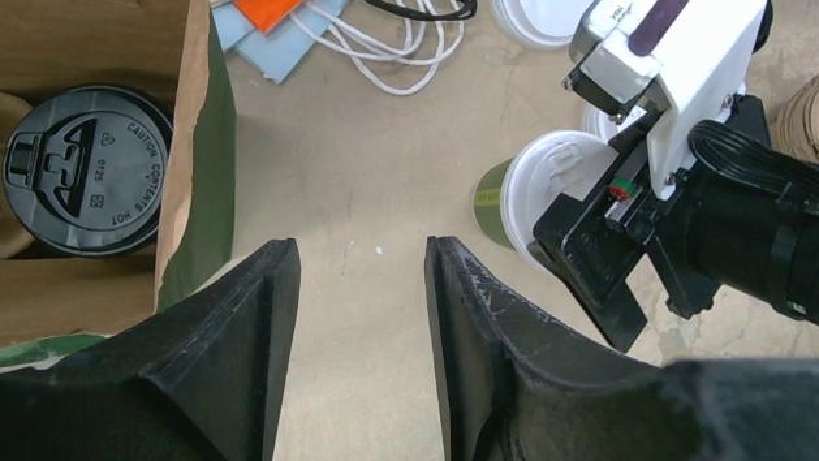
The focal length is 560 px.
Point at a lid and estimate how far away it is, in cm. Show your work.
Pixel: (87, 149)
Edge pixels: (71, 253), (97, 85)
Apparent size = sqrt((97 - 71)**2 + (253 - 85)**2) = 170 px
True size ~ 8.1 cm
Depth = focal length * true size / apparent size = 560 * 8.1 / 170 = 26.7 cm
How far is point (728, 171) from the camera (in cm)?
20.6
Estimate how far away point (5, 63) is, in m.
0.288
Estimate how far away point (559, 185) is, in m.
0.334
